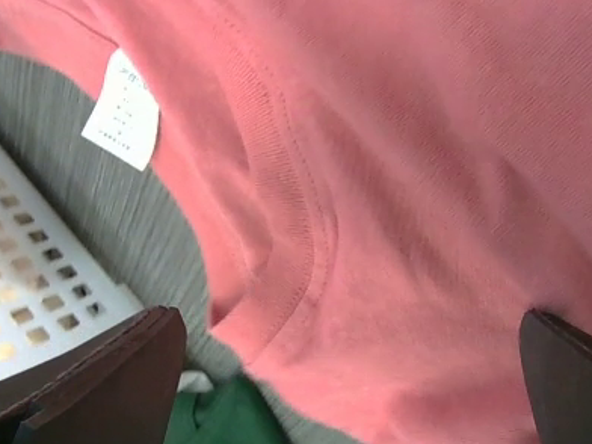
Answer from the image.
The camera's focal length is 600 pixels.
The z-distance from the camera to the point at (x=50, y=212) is 283 mm.
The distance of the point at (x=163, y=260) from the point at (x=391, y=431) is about 120 mm.
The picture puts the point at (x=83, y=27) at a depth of 220 mm.
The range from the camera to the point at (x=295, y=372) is 196 mm.
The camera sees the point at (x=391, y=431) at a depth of 191 mm.
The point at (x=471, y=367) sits 163 mm from the camera.
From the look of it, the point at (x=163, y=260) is 255 mm from the camera.
